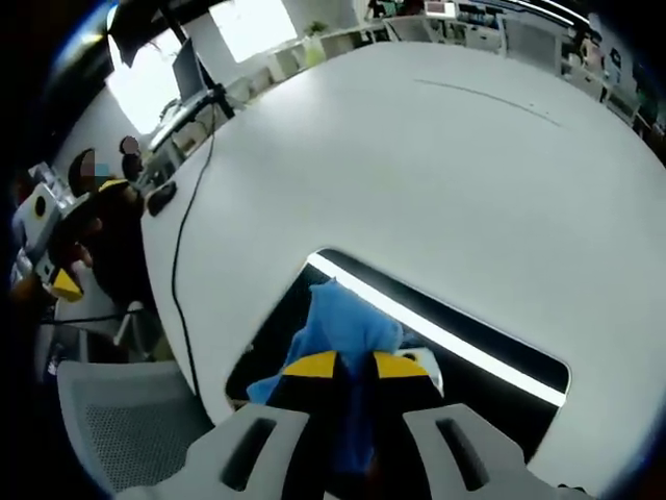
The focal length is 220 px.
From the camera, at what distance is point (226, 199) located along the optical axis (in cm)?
26.2

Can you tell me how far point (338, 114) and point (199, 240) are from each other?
0.902ft

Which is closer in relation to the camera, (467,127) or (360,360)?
(360,360)

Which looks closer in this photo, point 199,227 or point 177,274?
point 177,274

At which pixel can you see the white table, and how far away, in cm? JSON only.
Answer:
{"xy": [416, 167], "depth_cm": 19.6}

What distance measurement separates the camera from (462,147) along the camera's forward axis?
0.641ft

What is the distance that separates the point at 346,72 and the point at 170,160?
163.2cm

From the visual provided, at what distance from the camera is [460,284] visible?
136 mm

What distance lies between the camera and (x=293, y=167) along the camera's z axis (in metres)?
0.248

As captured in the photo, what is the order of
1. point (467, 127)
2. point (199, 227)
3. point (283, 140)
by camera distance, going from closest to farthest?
1. point (467, 127)
2. point (199, 227)
3. point (283, 140)

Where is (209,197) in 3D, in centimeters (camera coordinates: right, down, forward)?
(-20.9, -8.9, 28.3)

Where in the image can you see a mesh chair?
(125, 438)

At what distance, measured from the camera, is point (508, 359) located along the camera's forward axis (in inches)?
3.91

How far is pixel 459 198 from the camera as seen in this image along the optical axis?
0.167m

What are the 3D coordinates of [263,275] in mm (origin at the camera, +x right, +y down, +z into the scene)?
(-72, 18, 183)

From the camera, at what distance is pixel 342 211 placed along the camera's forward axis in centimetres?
19.2

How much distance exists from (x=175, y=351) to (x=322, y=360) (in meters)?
0.204

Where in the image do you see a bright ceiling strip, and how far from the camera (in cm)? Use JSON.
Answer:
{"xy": [447, 339], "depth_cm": 11.9}

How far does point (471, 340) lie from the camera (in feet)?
0.375

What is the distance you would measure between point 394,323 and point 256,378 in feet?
0.369
